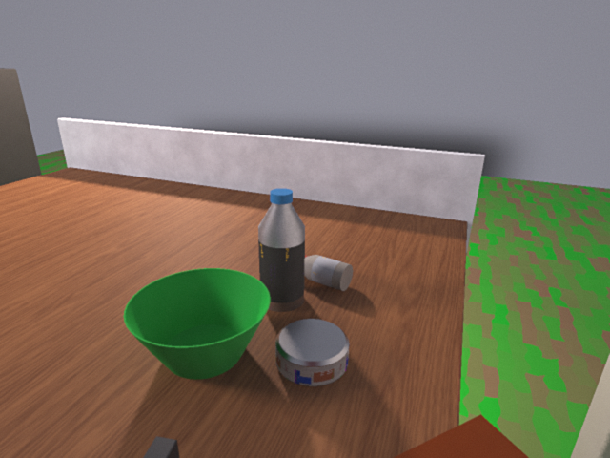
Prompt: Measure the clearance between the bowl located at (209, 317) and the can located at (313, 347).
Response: 2.5 centimetres

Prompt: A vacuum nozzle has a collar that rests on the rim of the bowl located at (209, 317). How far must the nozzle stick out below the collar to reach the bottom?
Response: 6.6 centimetres

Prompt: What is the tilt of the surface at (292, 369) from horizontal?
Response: 90 deg

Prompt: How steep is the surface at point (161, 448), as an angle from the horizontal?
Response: 0 deg

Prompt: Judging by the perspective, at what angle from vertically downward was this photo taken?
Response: 67 deg

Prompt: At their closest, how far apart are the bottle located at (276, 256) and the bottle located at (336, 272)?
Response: 2.5 centimetres

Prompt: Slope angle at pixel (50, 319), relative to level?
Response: 0 deg

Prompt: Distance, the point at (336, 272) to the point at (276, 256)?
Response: 11.5 centimetres

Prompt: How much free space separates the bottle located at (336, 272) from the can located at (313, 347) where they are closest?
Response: 11.2 centimetres

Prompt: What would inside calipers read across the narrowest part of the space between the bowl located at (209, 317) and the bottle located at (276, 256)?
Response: 3.6 centimetres

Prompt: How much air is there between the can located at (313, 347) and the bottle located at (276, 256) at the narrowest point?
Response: 6.7 centimetres

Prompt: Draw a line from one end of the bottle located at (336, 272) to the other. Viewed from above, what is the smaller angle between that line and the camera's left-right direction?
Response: 33 deg

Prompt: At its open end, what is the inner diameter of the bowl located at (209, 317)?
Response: 15.8 centimetres

